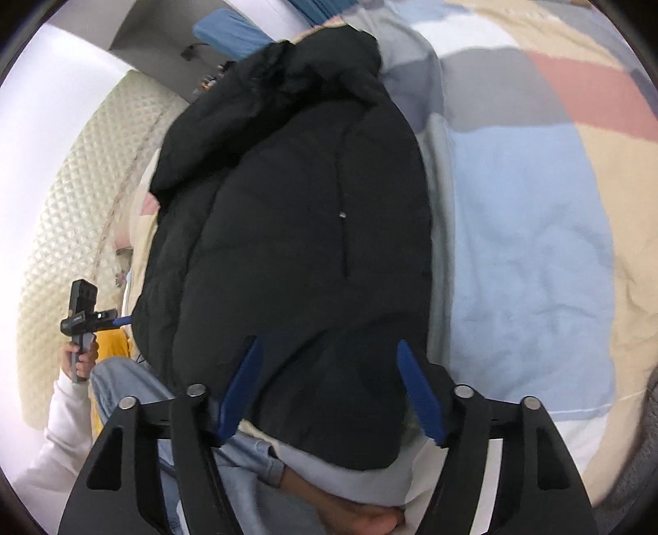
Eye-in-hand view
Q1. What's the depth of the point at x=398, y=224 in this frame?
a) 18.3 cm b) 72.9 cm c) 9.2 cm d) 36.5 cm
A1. a)

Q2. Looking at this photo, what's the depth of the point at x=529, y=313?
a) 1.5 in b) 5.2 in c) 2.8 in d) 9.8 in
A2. b)

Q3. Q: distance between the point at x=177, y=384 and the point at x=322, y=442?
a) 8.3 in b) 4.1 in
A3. a)

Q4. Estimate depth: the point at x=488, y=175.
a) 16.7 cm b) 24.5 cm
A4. a)

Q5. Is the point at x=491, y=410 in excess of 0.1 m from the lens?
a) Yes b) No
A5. b)

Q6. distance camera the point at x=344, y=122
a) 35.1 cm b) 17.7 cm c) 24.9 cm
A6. c)

